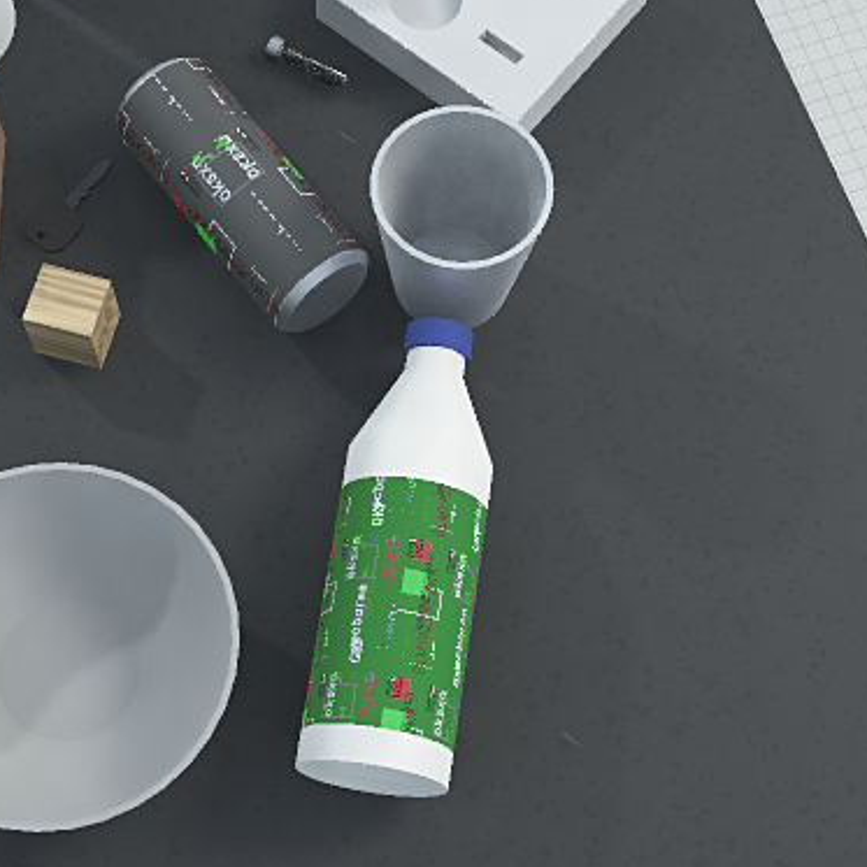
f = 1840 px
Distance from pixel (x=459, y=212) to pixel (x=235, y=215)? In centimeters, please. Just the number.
10.9

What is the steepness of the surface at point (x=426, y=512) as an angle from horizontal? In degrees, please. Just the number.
12

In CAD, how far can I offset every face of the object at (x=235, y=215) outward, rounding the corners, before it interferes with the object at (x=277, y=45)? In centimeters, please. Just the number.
3.6

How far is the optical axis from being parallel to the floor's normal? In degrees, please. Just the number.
21

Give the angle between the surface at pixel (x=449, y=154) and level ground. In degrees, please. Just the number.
82

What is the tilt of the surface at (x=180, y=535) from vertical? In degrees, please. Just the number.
21

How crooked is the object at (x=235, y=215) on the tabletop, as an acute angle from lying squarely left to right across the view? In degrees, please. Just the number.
52

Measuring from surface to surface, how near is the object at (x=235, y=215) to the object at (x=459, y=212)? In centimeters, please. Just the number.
0.8

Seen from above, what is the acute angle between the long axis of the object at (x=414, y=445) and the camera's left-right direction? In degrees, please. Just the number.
82

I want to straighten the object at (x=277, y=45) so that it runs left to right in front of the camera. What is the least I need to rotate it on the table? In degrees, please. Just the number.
29

